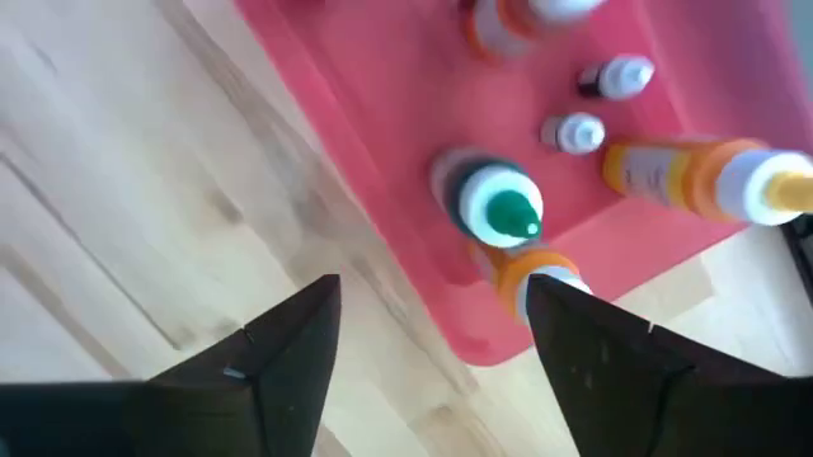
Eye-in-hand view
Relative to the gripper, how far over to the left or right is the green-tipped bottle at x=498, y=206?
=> Right: 2.1 centimeters.
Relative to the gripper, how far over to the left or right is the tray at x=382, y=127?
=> Left: 2.3 centimeters.
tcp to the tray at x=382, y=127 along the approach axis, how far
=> Around 13.9 centimeters.
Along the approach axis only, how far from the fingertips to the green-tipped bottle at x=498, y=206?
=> Around 3.8 centimeters.
